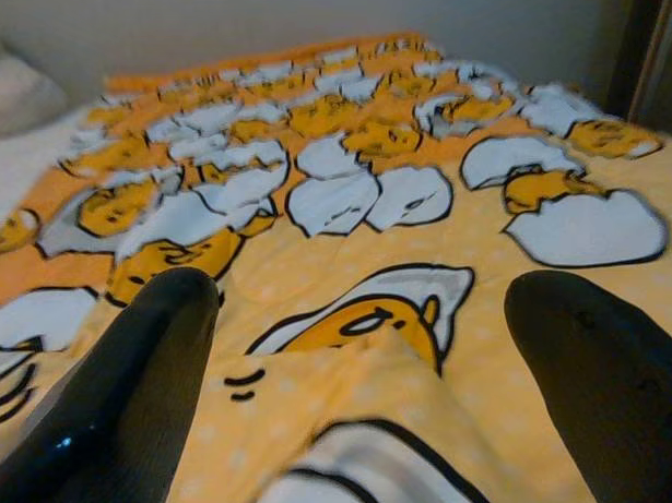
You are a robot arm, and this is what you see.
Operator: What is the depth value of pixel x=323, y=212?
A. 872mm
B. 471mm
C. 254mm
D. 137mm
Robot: B
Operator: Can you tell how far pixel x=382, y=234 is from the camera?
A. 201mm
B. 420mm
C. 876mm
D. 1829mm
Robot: B
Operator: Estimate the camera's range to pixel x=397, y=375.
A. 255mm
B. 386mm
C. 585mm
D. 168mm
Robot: A
